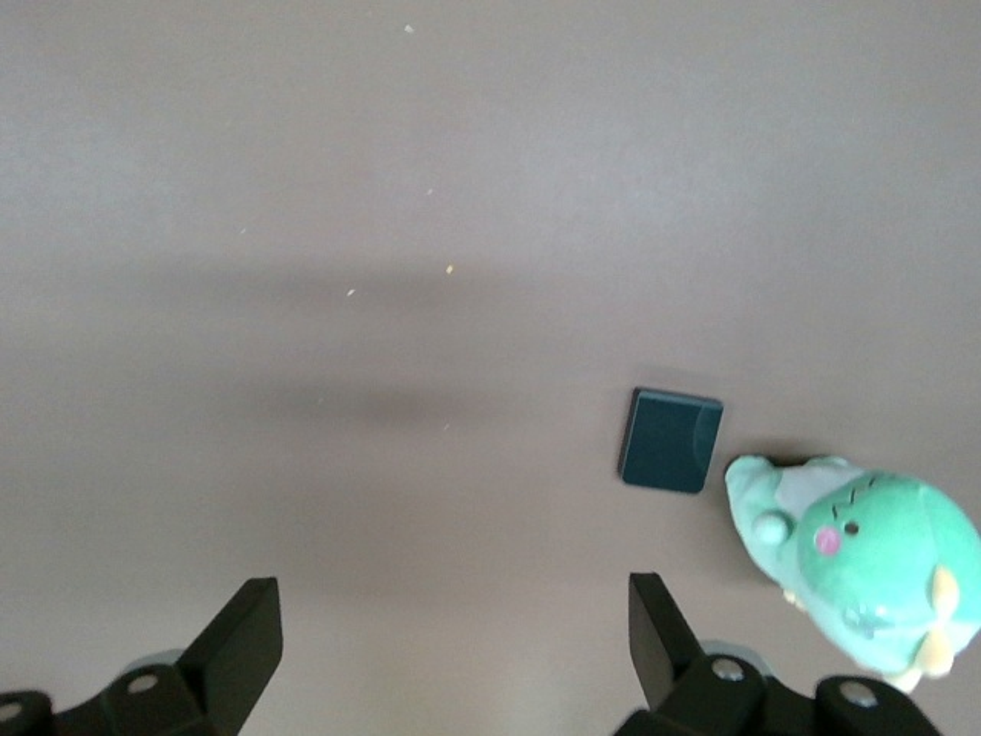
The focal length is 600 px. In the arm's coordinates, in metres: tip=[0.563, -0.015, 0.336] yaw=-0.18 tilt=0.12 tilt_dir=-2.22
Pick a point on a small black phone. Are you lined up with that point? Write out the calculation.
Small black phone: at (670, 440)
Spot straight below the gripper: (499, 353)
Offset right in the picture ~ 0.142 m
Offset up in the picture ~ -0.074 m
Picture right, in the arm's axes = (cos(yaw), sin(yaw)) = (cos(-0.18), sin(-0.18)) = (0.984, -0.179)
Picture up, in the arm's axes = (-sin(yaw), cos(yaw)) = (0.179, 0.984)
Move = offset right * picture right + offset up * picture up = 0.142 * (0.984, -0.179) + (-0.074) * (0.179, 0.984) = (0.126, -0.098) m
Target = tip + move = (0.563, -0.015) + (0.126, -0.098) = (0.689, -0.113) m
Distance to move = sqrt(0.126**2 + (-0.098)**2) = 0.160 m
Lined up (within 0.02 m)? 0.160 >= 0.02, so no
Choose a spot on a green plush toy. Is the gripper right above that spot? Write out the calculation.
Green plush toy: at (865, 560)
Spot straight below the gripper: (499, 353)
Offset right in the picture ~ 0.221 m
Offset up in the picture ~ -0.094 m
Picture right, in the arm's axes = (cos(yaw), sin(yaw)) = (cos(-0.18), sin(-0.18)) = (0.984, -0.179)
Picture up, in the arm's axes = (-sin(yaw), cos(yaw)) = (0.179, 0.984)
Move = offset right * picture right + offset up * picture up = 0.221 * (0.984, -0.179) + (-0.094) * (0.179, 0.984) = (0.201, -0.132) m
Target = tip + move = (0.563, -0.015) + (0.201, -0.132) = (0.764, -0.147) m
Distance to move = sqrt(0.201**2 + (-0.132)**2) = 0.240 m
Lined up (within 0.02 m)? 0.240 >= 0.02, so no
